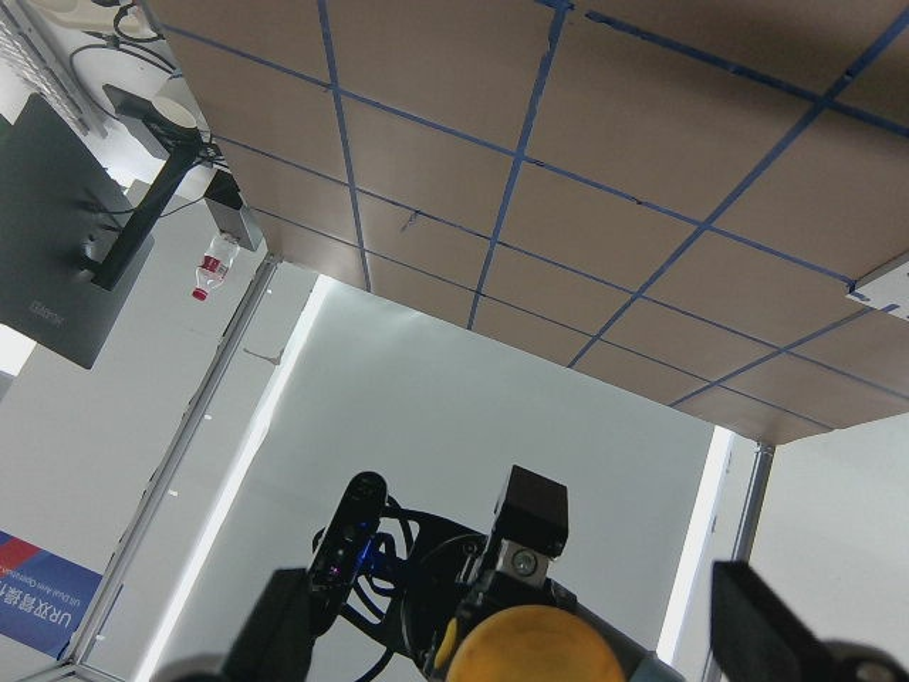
> Please find the distance between the yellow cap at <526, 642> and the gripper's fingertips. Give it in centimetres.
roughly 1.5 cm
